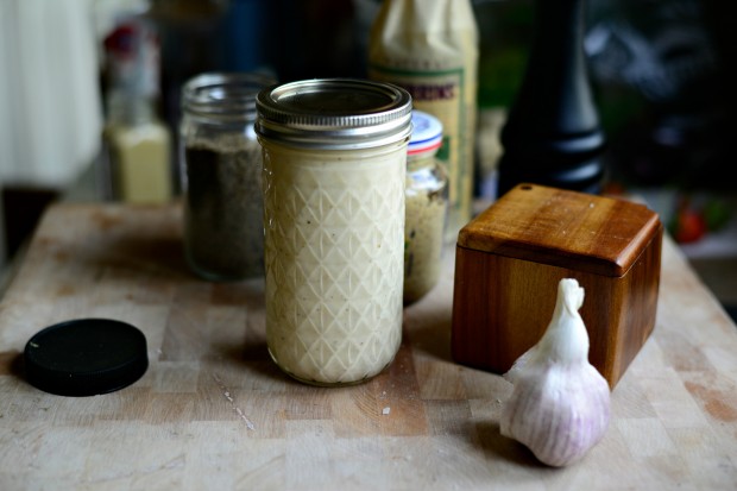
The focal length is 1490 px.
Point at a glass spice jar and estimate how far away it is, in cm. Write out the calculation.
Pixel: (334, 226)
Opposite edges: (334, 79), (334, 383)
Size in the image = 383 - 79 = 304 px
True size ~ 14.4 cm
Depth = focal length * true size / size in the image = 1490 * 14.4 / 304 = 70.6 cm
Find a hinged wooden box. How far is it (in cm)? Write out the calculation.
Pixel: (547, 256)
Opposite edges: (454, 296), (659, 256)
Size in the image = sqrt((659 - 454)**2 + (296 - 256)**2) = 209 px
True size ~ 10.2 cm
Depth = focal length * true size / size in the image = 1490 * 10.2 / 209 = 72.7 cm
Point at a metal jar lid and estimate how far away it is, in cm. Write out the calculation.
Pixel: (334, 113)
Opposite edges: (258, 113), (410, 114)
Size in the image = sqrt((410 - 258)**2 + (114 - 113)**2) = 152 px
True size ~ 7.0 cm
Depth = focal length * true size / size in the image = 1490 * 7.0 / 152 = 68.6 cm
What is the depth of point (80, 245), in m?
0.893
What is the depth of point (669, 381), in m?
0.747
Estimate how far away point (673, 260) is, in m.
0.886
